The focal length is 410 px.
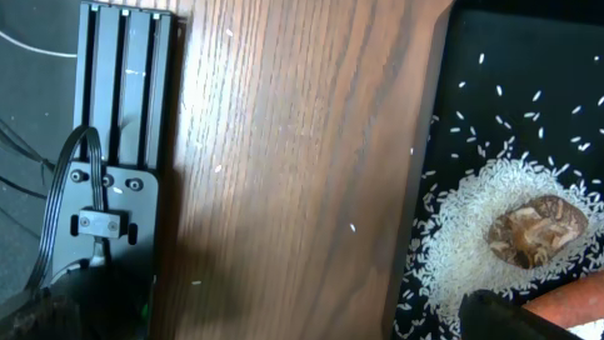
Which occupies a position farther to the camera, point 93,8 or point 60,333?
point 93,8

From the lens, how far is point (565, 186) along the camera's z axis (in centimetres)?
30.5

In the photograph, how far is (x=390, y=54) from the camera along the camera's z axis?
28.5 cm

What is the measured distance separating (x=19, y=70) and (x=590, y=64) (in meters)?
0.879

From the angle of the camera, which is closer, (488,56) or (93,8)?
(93,8)

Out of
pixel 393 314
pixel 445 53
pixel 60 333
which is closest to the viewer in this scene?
pixel 60 333

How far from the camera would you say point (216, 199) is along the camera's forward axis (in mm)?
296

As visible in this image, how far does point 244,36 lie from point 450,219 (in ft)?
0.647

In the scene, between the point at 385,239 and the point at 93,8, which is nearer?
the point at 93,8

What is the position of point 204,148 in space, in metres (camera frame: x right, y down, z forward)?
(-0.071, -0.016, 0.288)

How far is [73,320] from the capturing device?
8.9 centimetres

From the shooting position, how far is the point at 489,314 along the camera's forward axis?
3.46 inches

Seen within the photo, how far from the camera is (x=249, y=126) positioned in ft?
0.944

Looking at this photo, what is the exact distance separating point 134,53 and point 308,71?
0.382 feet

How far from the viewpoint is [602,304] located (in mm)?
294

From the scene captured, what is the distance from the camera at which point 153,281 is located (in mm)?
278

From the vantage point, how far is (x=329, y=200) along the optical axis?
0.988 feet

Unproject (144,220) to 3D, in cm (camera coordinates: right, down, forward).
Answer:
(-10.6, 3.4, 26.4)

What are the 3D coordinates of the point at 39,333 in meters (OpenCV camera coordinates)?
(-0.051, 0.032, 0.075)

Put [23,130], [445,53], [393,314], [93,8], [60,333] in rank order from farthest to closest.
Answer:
[23,130], [393,314], [445,53], [93,8], [60,333]

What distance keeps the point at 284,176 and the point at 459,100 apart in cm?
13.3

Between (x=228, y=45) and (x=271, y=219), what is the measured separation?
12.8cm

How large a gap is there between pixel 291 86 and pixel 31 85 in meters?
0.704
